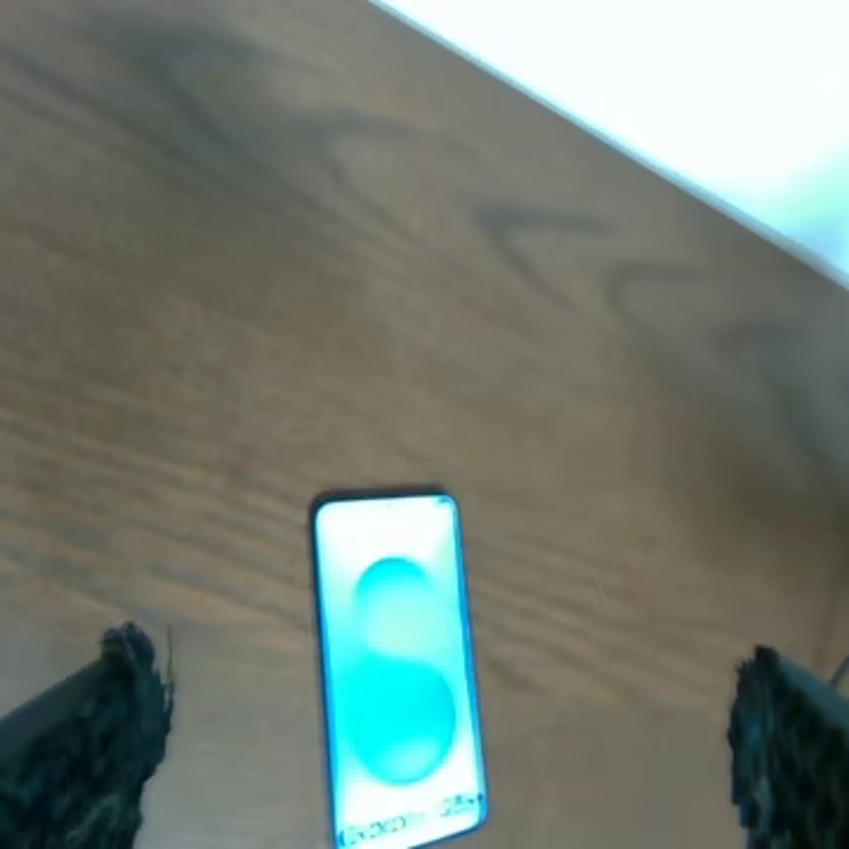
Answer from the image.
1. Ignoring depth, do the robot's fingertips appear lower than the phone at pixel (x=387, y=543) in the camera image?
yes
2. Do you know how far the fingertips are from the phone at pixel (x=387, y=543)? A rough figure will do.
approx. 27 centimetres
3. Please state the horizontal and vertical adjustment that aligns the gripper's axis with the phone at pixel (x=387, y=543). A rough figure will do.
3 centimetres to the left, then 14 centimetres down
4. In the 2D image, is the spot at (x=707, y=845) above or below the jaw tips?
below
